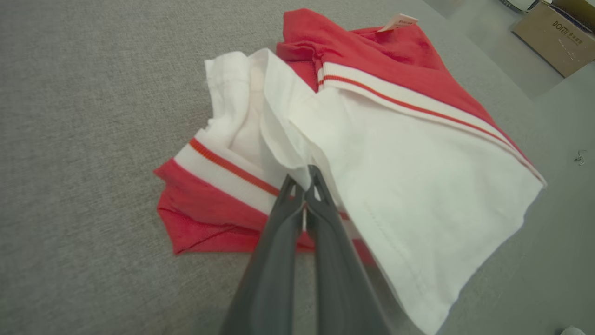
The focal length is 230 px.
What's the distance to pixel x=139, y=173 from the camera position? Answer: 4.6 in
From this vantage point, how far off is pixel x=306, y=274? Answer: 4.8 in
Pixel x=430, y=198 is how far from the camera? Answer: 4.9 in
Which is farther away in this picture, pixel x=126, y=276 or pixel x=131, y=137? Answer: Pixel x=131, y=137
